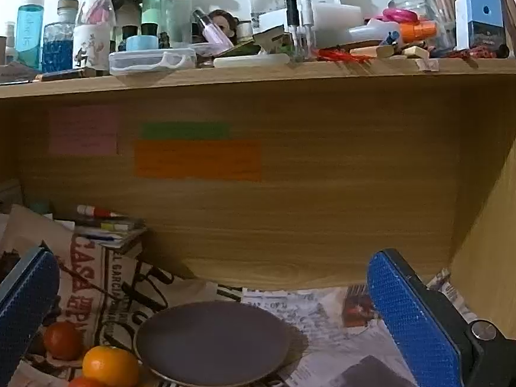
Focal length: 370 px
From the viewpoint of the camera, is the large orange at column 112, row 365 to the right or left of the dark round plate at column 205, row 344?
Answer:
Left.
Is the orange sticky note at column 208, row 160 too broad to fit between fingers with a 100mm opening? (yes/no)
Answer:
No.
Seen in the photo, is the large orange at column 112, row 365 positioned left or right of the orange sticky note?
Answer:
Left.
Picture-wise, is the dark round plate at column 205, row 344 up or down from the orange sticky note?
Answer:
Down.
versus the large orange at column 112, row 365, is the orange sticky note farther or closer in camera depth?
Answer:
Farther.
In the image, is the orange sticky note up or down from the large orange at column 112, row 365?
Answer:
Up.
